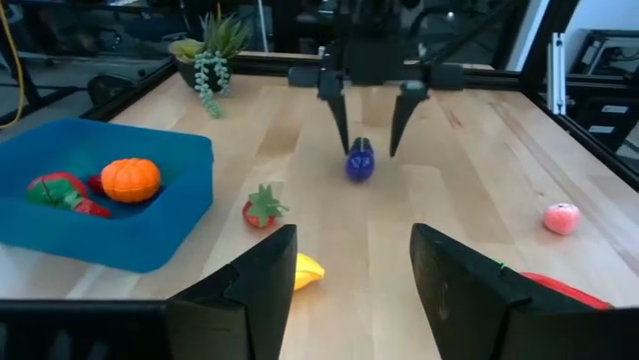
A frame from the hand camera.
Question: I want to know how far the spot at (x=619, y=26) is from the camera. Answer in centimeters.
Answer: approx. 269.2 cm

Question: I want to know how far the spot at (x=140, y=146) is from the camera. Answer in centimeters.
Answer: approx. 33.1 cm

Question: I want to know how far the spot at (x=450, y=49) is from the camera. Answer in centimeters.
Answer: approx. 61.7 cm

